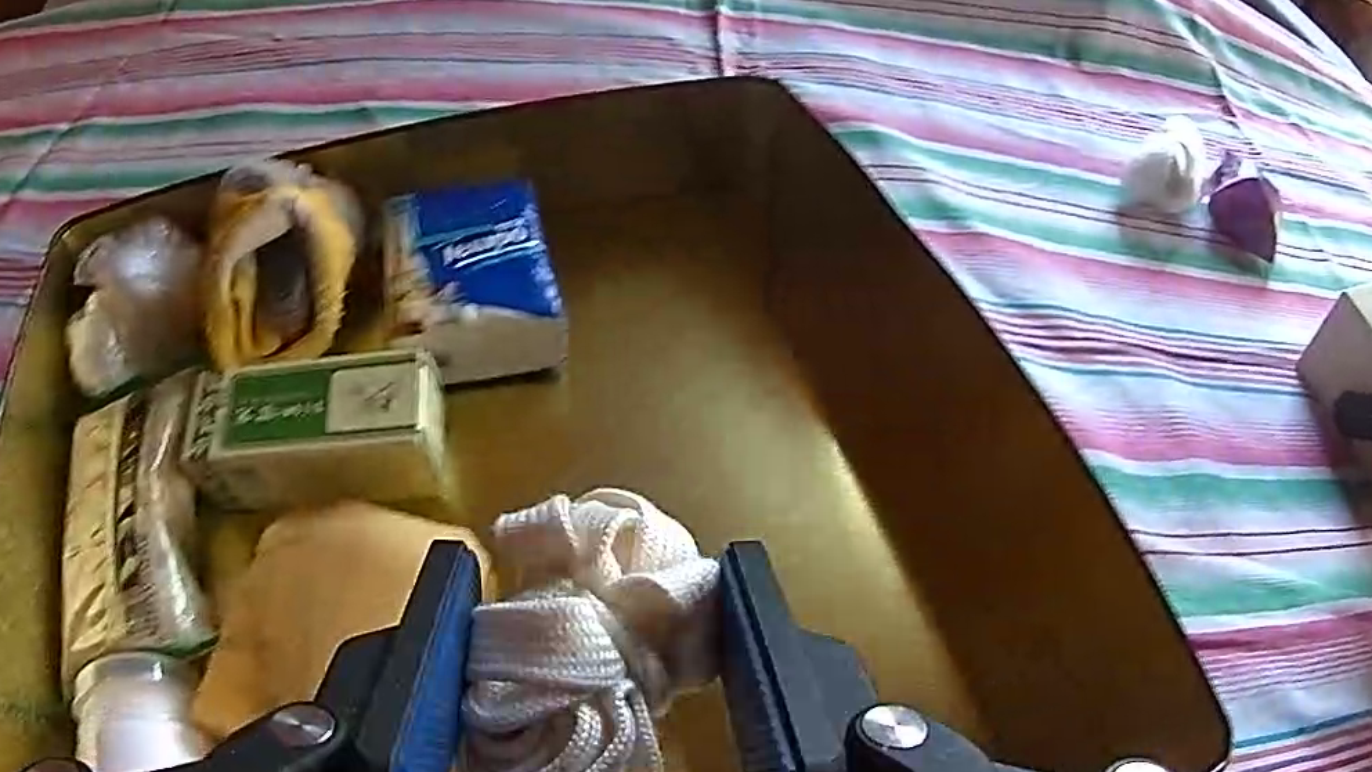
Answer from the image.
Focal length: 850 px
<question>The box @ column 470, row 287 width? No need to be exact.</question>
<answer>52 mm</answer>
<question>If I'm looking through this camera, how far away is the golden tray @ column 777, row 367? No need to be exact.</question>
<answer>281 mm</answer>
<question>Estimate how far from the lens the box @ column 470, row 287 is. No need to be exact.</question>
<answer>256 mm</answer>
